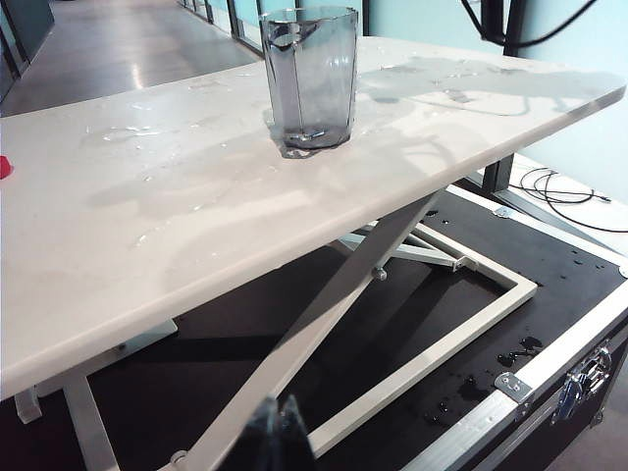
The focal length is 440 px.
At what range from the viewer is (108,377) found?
1.987 feet

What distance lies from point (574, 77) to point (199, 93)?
17.94 inches

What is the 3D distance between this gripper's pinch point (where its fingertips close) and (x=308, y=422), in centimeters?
46.6

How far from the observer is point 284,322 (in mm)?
671

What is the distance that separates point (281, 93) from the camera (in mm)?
368

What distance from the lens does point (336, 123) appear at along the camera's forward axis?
0.388 m

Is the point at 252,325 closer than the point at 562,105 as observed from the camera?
No

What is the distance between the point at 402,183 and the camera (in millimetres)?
334

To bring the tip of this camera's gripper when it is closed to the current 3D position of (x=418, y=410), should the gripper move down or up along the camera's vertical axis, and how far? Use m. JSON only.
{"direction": "down", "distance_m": 0.171}

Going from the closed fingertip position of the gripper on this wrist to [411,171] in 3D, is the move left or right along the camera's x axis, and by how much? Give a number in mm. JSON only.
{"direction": "right", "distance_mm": 79}

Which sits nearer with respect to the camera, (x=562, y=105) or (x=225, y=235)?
(x=225, y=235)

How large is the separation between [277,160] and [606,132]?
1448mm

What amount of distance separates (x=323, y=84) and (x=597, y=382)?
63.7cm

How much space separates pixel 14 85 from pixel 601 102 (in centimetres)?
407.9

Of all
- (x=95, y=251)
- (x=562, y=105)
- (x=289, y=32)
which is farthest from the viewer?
(x=562, y=105)

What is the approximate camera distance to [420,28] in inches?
68.24

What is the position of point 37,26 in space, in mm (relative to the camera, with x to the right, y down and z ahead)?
(-2684, -1989, 4194)

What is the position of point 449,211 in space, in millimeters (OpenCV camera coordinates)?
(258, -51, 903)

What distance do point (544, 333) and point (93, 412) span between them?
60.5cm

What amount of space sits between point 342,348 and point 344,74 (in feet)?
1.250

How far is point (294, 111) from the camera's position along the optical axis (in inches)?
14.71

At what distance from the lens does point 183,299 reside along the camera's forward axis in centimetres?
24.7

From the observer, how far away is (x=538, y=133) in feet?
1.346

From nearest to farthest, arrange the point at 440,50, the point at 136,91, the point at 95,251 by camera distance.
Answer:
the point at 95,251, the point at 136,91, the point at 440,50

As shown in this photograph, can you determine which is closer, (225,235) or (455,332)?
(225,235)

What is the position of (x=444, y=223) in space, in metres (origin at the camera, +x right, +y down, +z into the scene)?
(0.238, -0.026, 0.865)

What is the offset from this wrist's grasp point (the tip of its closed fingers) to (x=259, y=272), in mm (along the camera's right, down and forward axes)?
(-29, -16, 178)
